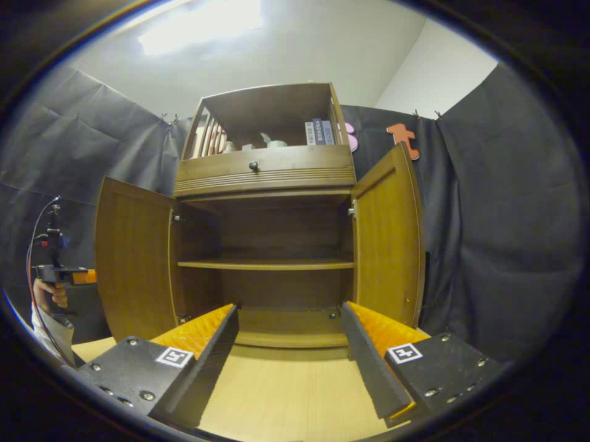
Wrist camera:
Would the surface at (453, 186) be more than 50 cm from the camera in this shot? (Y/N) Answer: Y
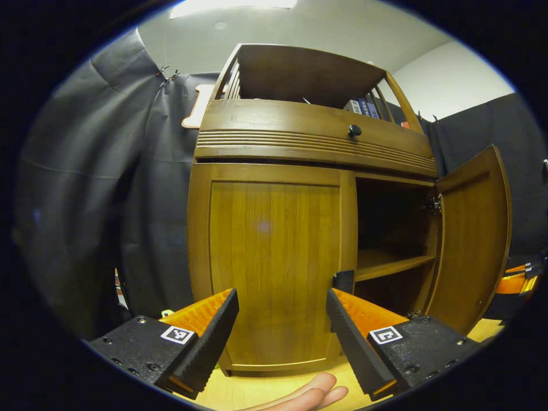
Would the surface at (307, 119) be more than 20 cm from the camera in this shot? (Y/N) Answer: Y
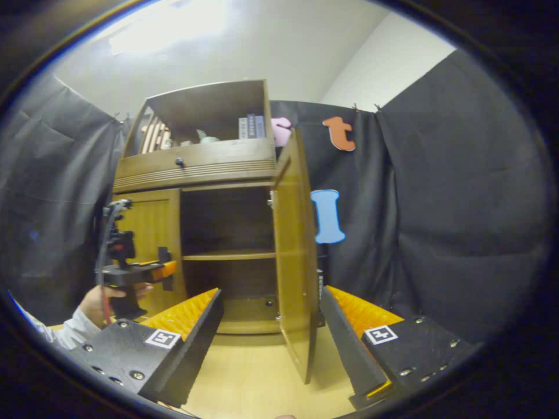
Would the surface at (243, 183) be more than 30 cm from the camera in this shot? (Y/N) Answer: Y
